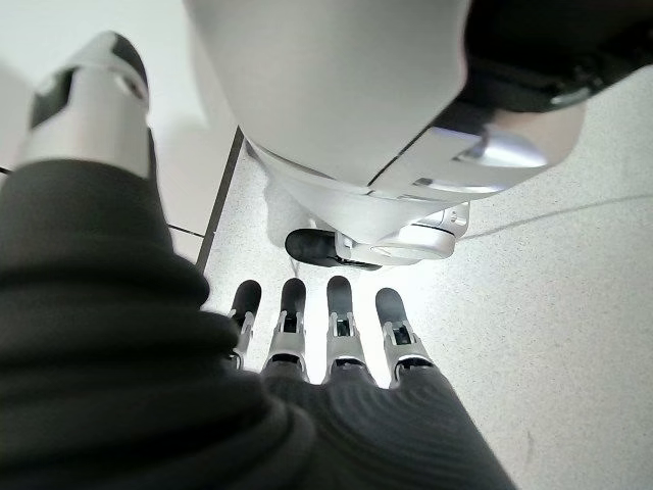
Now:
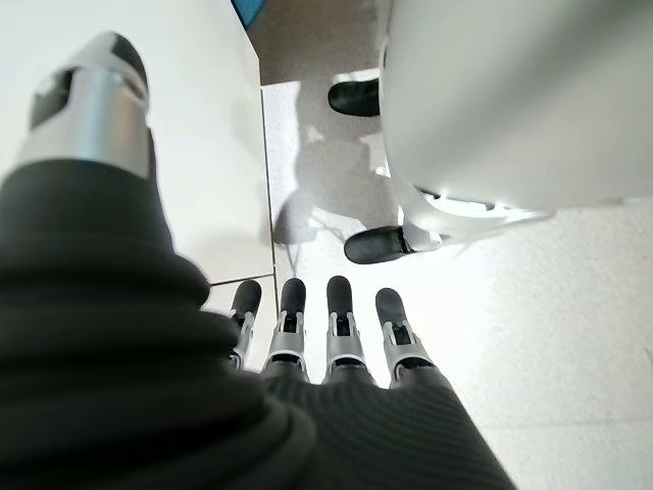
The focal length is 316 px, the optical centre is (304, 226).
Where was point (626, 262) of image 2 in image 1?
[537, 343]
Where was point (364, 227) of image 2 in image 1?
[312, 226]
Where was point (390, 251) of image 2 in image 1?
[326, 255]
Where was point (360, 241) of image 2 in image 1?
[301, 238]
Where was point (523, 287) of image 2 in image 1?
[435, 332]
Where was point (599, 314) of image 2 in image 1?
[495, 382]
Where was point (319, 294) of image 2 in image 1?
[245, 274]
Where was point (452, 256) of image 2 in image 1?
[381, 281]
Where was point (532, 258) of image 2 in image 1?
[452, 308]
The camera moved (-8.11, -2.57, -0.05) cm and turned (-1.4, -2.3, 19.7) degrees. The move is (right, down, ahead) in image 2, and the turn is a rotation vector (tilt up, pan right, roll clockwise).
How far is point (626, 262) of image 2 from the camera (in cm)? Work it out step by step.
Same point in image 1: (537, 343)
Lens distortion: too large to triangulate
Estimated depth ≈ 58.7 cm
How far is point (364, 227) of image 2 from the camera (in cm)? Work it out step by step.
Same point in image 1: (312, 226)
Lens distortion: small
With the camera's turn undone = (312, 226) rotated by (1.4, 2.3, -19.7) degrees = (323, 214)
Disparity in x = 323 - 364 = -41 px
Pixels from centre = 323 - 304 = 19 px
Depth = (focal length · move right - pixels from centre · move ahead) / disparity = (316 · (-8.11) - 19 · (-0.05)) / (-41) = (-2562.76 - (-0.95)) / (-41) = -2561.81 / (-41) = 62.5 cm
